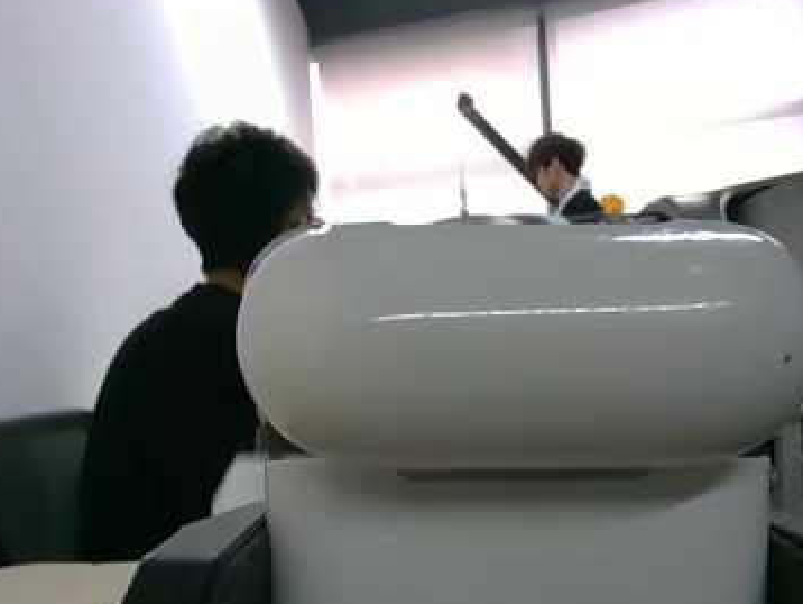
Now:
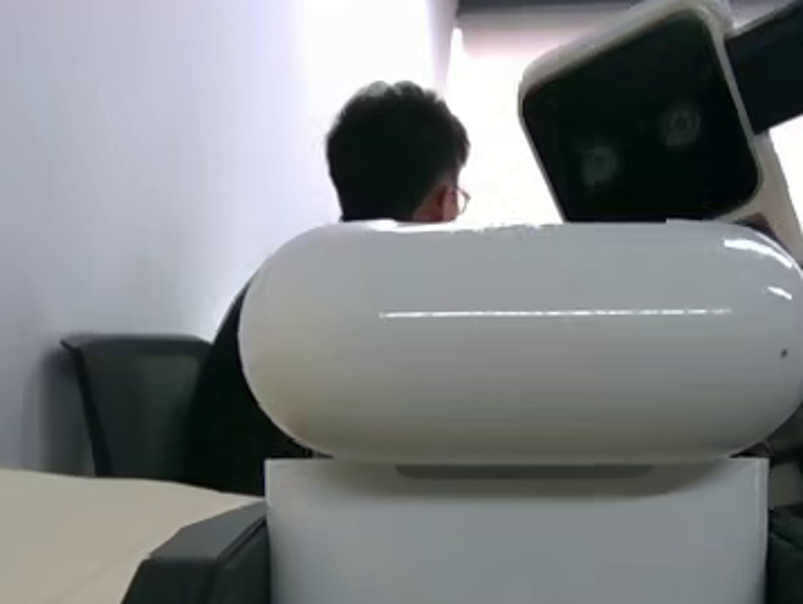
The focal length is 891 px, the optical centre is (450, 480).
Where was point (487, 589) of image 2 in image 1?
moved
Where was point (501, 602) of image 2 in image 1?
moved
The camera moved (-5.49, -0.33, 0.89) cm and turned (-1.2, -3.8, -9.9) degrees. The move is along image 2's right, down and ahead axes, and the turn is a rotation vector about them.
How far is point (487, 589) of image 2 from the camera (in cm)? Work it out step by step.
In image 1: it moved, so can't triangulate
Depth ≈ 8.6 cm
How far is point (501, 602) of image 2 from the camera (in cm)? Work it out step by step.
In image 1: it moved, so can't triangulate
Depth ≈ 8.5 cm
